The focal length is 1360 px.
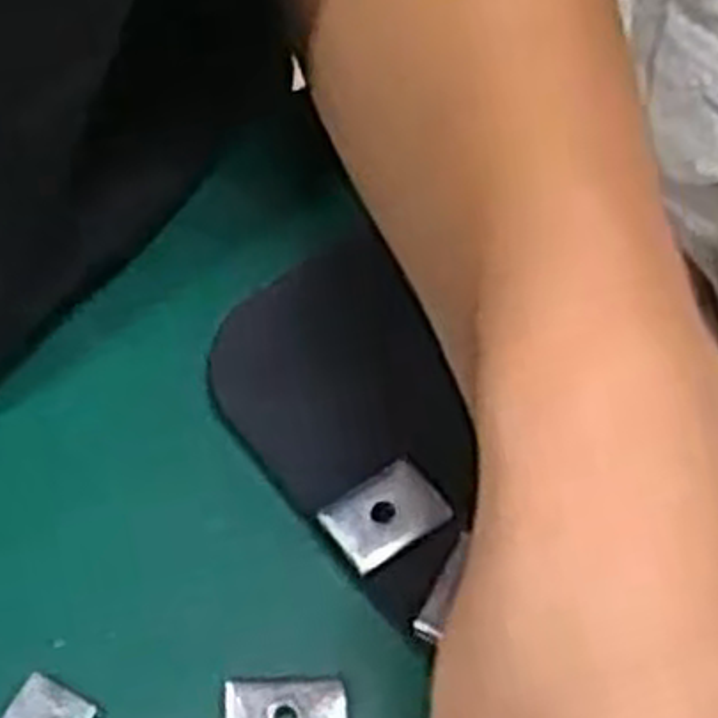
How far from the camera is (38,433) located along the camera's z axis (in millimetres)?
352

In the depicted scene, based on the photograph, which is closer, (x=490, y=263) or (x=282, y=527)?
(x=490, y=263)

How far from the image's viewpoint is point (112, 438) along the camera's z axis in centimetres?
35.1

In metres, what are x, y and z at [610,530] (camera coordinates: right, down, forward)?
(0.043, 0.030, 0.232)

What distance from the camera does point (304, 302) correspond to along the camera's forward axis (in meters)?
0.364

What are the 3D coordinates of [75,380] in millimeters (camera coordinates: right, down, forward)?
(-75, 6, 359)

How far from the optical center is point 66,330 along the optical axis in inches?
14.48

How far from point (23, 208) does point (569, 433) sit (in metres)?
0.148

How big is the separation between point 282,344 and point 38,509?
7.6 centimetres

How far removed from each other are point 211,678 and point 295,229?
128mm

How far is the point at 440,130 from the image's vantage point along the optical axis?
0.282 meters

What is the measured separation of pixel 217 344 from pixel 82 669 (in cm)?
9.4

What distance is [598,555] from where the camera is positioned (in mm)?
230

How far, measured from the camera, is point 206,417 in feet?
1.159

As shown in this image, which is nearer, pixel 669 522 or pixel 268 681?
pixel 669 522

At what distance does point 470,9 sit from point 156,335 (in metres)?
0.125

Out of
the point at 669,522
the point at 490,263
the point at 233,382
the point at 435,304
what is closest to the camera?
the point at 669,522

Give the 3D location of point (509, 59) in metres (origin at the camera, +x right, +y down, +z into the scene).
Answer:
(0.031, -0.061, 0.285)

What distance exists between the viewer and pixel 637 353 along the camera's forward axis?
0.807 ft

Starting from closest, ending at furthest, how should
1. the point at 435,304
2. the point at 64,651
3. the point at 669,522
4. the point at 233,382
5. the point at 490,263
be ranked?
the point at 669,522
the point at 490,263
the point at 435,304
the point at 64,651
the point at 233,382

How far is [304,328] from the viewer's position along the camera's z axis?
1.187ft

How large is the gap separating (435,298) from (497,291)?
0.109 feet
